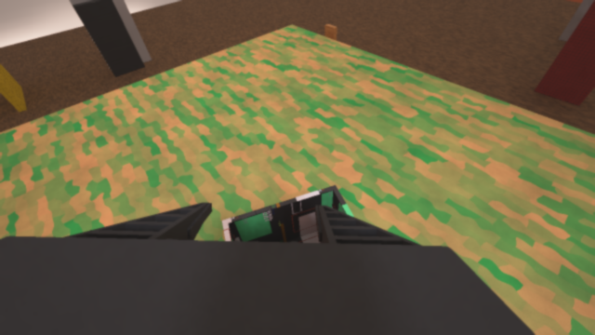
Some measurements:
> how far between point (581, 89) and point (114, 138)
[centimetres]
245.7
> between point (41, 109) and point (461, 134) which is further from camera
point (41, 109)
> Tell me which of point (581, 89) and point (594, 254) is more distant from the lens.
point (581, 89)
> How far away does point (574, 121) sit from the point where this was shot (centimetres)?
161.2
